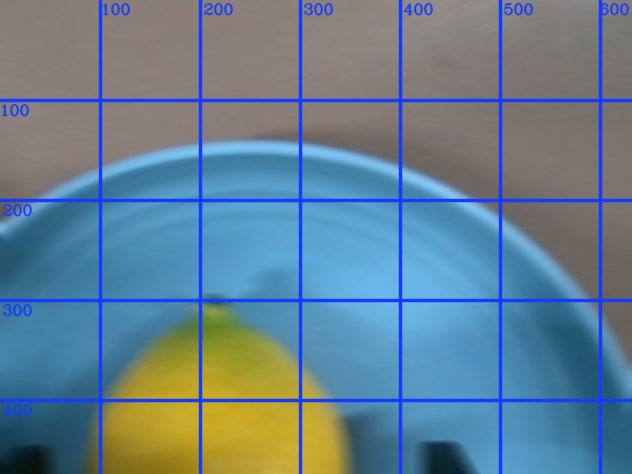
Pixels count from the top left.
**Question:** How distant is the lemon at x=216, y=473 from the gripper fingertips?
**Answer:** 46 millimeters.

